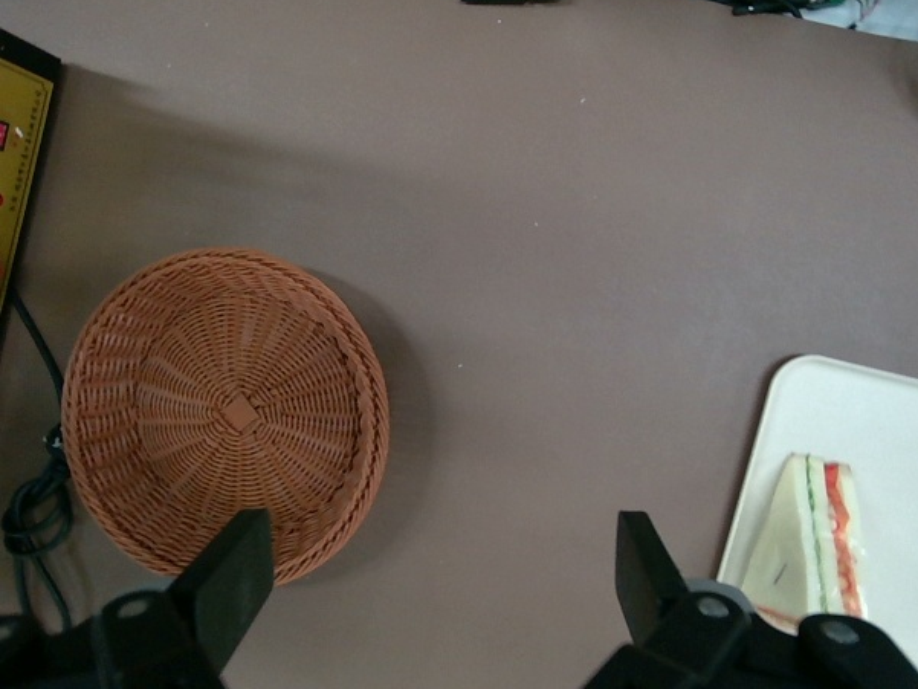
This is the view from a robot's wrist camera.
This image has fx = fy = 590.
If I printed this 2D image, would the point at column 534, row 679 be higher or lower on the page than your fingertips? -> In the 2D image, the point at column 534, row 679 appears lower than the fingertips.
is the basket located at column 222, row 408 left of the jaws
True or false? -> true
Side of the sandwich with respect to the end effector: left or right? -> Right, no doubt.
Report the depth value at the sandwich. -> I'd say 44.2 cm.
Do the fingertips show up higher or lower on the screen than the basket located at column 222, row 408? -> The fingertips are lower in the shot.
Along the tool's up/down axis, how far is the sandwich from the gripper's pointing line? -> Estimate: 15.3 cm down.
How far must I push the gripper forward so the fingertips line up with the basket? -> Approx. 36.8 cm.
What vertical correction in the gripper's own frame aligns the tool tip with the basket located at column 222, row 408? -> You'd move 8.1 cm down.
